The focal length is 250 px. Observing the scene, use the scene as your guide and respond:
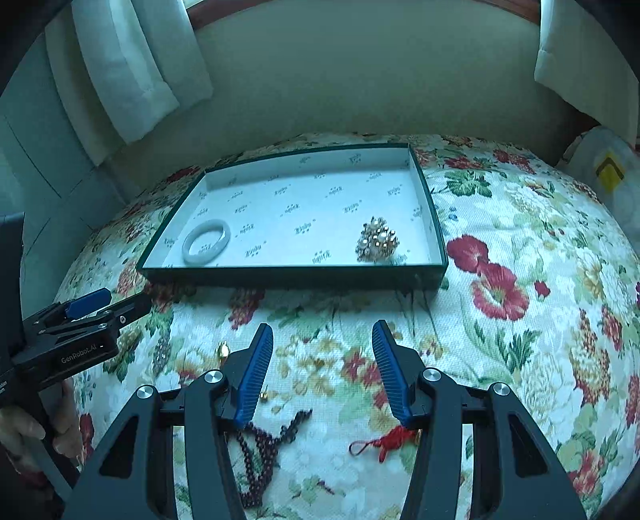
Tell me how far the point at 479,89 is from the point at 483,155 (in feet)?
0.651

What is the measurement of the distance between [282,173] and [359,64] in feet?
1.019

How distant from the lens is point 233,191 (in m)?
0.351

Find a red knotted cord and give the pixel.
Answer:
(386, 442)

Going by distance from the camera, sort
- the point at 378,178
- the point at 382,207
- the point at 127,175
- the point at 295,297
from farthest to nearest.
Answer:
the point at 127,175 > the point at 378,178 > the point at 382,207 > the point at 295,297

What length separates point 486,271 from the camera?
0.191 metres

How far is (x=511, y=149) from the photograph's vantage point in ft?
1.178

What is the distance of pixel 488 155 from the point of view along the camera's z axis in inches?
13.80

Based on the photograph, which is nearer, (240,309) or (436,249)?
(436,249)

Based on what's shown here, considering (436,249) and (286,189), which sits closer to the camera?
(436,249)

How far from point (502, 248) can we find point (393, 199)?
5.36 inches

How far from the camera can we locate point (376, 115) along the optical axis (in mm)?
460

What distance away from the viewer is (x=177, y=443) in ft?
0.460

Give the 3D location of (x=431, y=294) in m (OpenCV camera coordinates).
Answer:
(0.091, 0.022, 0.191)

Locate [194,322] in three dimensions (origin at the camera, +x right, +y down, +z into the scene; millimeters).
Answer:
(-128, 54, 216)

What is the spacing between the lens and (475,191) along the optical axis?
0.263 meters

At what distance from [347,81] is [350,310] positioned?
0.477 meters

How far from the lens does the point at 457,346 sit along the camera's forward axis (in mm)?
160
